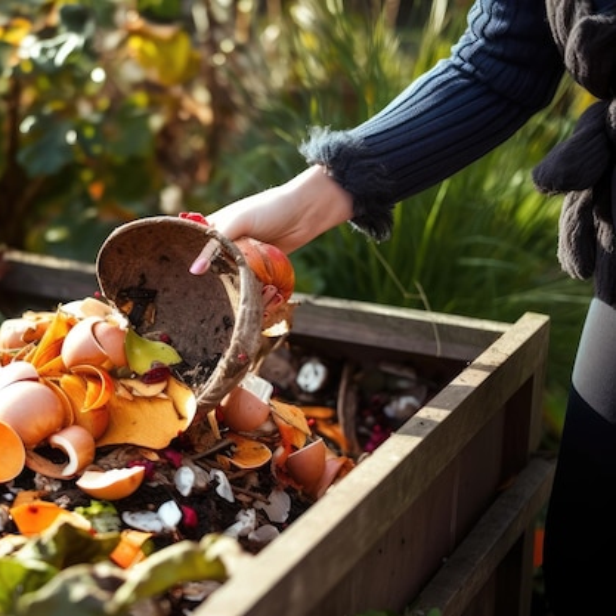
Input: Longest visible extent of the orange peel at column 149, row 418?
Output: 0.08 m.
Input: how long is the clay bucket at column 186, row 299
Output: 0.16 m.
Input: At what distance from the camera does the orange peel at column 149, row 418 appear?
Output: 1.28 m.
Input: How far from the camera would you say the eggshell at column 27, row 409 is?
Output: 1.24 m.
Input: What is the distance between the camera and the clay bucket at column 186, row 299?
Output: 1.38 m.
